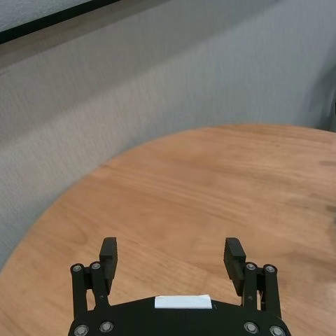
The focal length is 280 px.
Q1. Is it more than 7 inches from the camera to the spot at <17, 175>?
A1. Yes

Q2. Give me the depth of the spot at <270, 28>. [inches]
A2. 28.3 inches

Q3. Say the depth of the spot at <333, 303>. [inches]
A3. 10.2 inches

Q4. Check whether the spot at <8, 308> lies at a greater depth than the spot at <318, 66>.
A4. No

Q5. depth from camera for the spot at <95, 319>
[inches]
A5. 3.9 inches

